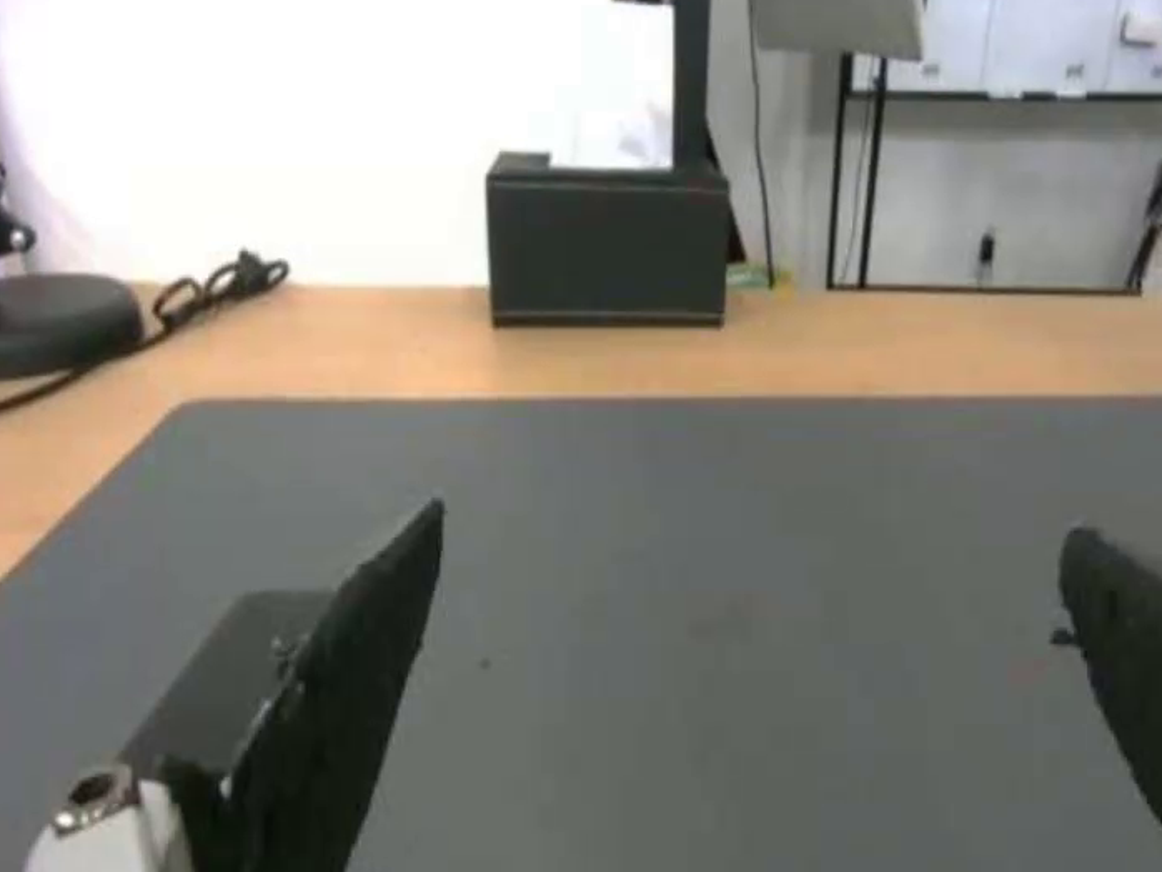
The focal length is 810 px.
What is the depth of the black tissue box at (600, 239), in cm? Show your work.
Physical size ≈ 20.0 cm
Edge pixels: (490, 239), (726, 239)
Size in the image = 726 − 490 = 236 px
Distance = focal length × physical size / size in the image = 810 × 20.0 / 236 = 68.6 cm
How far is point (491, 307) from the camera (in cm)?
69.7
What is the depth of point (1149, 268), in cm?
223.3
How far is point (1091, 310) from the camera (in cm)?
82.2
